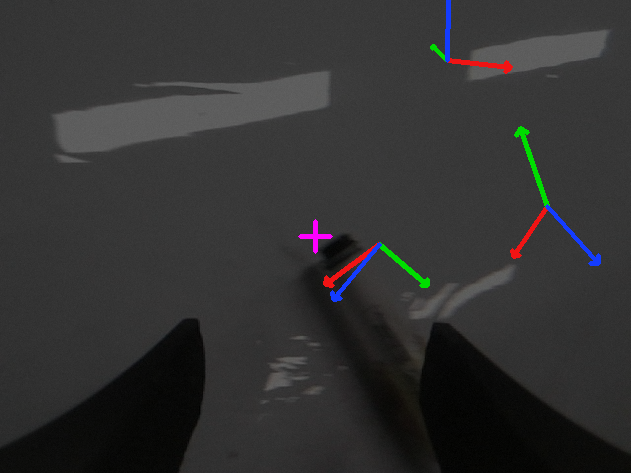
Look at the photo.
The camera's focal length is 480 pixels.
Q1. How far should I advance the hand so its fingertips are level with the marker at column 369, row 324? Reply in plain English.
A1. The marker at column 369, row 324: 6.5 centimeters.

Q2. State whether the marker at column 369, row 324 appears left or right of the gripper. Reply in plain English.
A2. Right, judging by the image.

